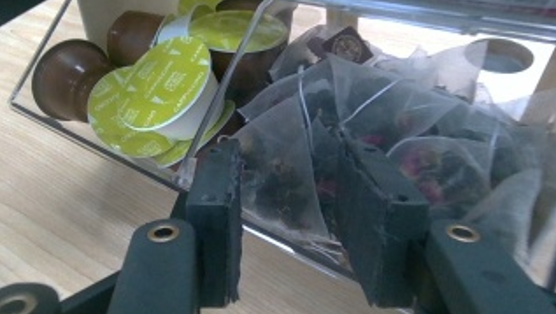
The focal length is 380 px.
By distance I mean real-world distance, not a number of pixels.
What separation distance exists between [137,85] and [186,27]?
0.05 meters

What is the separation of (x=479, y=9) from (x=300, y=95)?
8.5cm

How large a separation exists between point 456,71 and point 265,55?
0.09 m

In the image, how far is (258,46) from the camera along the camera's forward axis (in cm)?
18.9

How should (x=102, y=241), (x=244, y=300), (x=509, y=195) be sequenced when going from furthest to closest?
(x=102, y=241), (x=244, y=300), (x=509, y=195)

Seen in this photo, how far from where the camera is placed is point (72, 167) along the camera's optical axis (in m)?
0.28

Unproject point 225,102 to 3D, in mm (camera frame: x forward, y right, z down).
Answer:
(187, -26, -27)

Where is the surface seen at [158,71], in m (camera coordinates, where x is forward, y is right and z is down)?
(0.181, -0.058, -0.042)

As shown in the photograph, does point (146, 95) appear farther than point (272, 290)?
No

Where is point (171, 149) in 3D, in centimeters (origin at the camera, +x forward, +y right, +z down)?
(17.9, -5.1, -0.3)

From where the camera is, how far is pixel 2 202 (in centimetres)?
26.1

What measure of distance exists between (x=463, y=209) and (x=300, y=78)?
9.4 cm

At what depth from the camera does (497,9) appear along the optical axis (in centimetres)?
10.9

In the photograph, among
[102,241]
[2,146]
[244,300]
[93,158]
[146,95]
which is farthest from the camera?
[2,146]

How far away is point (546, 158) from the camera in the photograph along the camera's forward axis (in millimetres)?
118

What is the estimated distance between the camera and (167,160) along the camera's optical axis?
0.592 feet

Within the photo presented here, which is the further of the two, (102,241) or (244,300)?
(102,241)

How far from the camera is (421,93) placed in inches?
6.64

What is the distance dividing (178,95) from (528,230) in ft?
0.45

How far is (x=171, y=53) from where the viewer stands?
18.3cm

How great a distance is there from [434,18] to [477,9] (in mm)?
13

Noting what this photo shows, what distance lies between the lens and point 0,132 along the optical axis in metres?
0.32

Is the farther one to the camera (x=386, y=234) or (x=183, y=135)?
(x=183, y=135)
